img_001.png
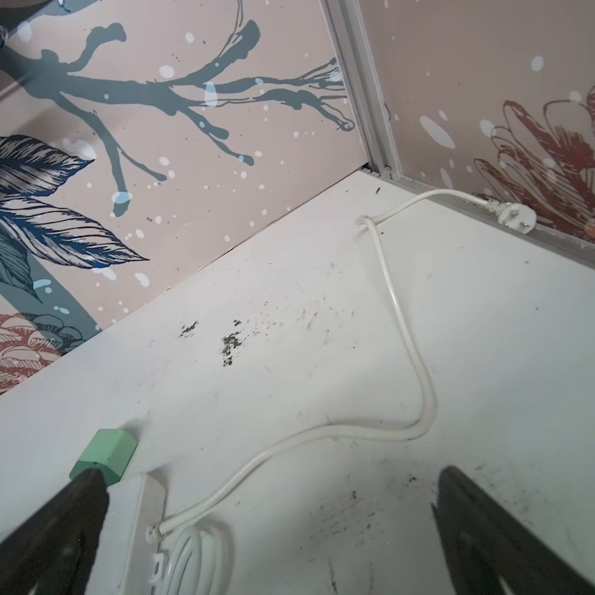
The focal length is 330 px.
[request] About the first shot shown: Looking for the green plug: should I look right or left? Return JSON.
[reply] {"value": "left"}
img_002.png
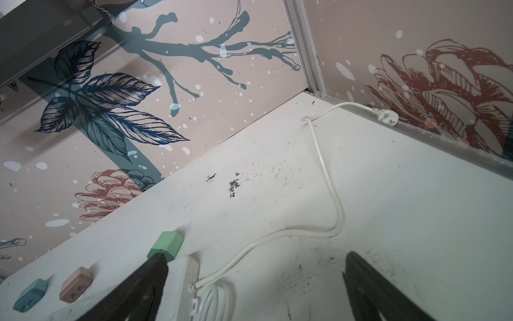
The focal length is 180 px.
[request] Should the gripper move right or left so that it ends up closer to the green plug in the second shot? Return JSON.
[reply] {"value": "left"}
